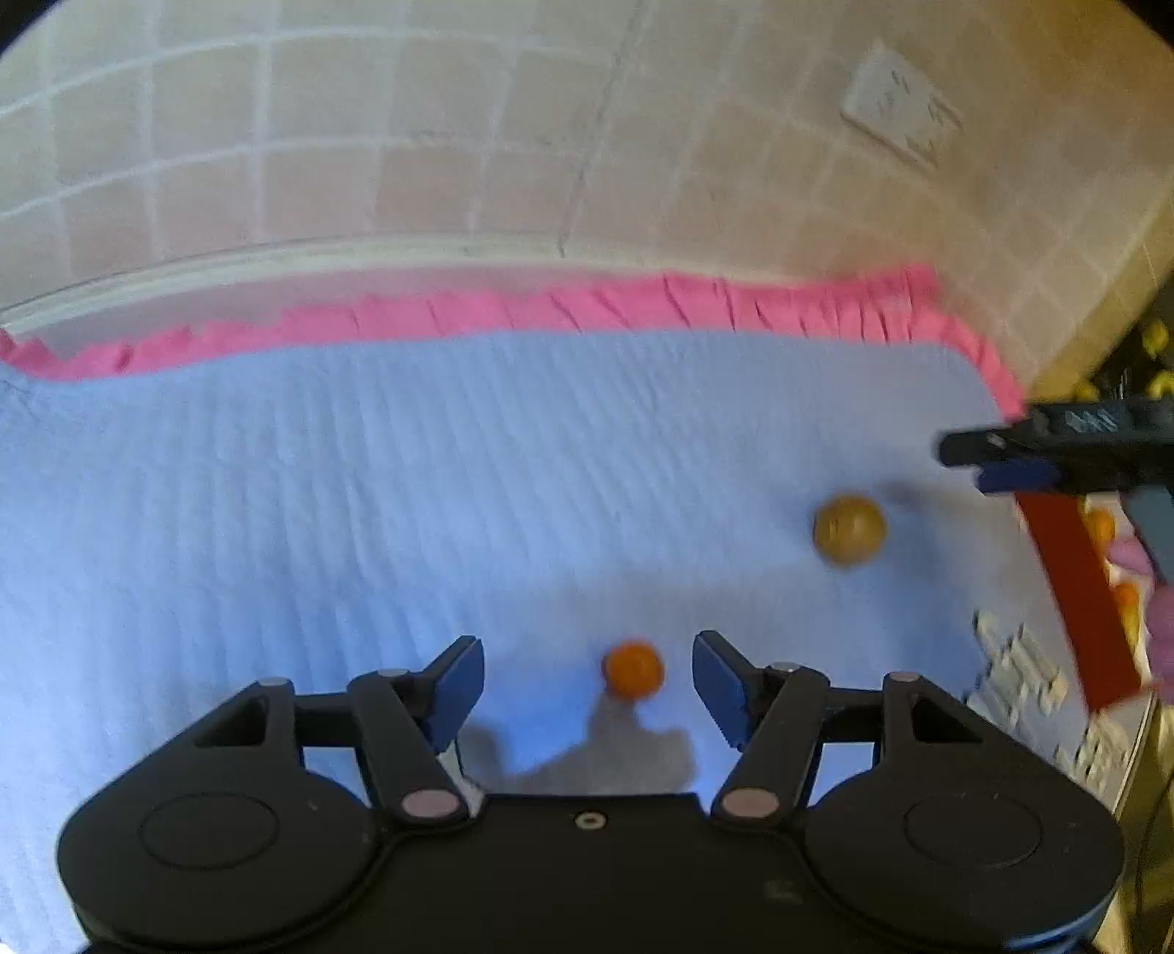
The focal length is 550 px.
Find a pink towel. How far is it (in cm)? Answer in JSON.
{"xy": [588, 309], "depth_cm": 37.1}
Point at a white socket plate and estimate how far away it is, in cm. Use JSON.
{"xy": [899, 114], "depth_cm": 33.3}
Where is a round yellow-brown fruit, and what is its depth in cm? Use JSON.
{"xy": [848, 529], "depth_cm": 28.2}
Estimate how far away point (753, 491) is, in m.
0.31
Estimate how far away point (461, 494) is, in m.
0.25
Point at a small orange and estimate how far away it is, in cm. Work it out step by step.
Pixel: (633, 668)
Endpoints: (625, 640), (641, 702)
Apparent size = √((641 − 625)² + (702 − 640)²) = 64 px
Physical size ≈ 2.6 cm
Distance = focal length × physical size / apparent size = 550 × 2.6 / 64 = 22.3 cm
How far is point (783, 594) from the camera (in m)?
0.27
